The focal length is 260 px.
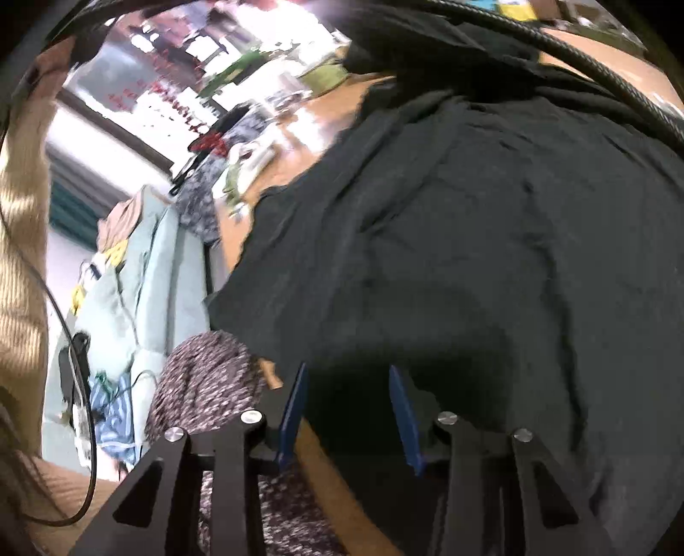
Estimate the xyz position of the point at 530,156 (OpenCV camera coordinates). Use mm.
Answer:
(140, -107, 139)

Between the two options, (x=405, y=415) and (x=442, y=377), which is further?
(x=442, y=377)

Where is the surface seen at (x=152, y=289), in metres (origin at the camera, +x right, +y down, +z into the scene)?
(-0.694, -0.039, 0.790)

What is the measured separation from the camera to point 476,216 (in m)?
0.150

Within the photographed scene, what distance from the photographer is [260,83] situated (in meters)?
0.388

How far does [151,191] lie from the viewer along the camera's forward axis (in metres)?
1.285

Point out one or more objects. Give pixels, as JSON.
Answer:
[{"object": "black garment", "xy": [449, 240]}]

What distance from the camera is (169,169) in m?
1.464

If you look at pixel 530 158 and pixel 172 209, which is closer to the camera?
pixel 530 158

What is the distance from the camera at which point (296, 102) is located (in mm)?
420

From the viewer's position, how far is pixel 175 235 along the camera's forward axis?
115.7 cm

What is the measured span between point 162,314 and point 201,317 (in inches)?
8.97

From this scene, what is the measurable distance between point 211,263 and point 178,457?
1448 millimetres

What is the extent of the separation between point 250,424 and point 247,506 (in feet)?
0.097

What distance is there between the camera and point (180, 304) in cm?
92.0

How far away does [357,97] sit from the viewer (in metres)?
0.325

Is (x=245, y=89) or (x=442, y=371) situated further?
(x=245, y=89)

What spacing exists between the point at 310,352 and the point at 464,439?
112mm
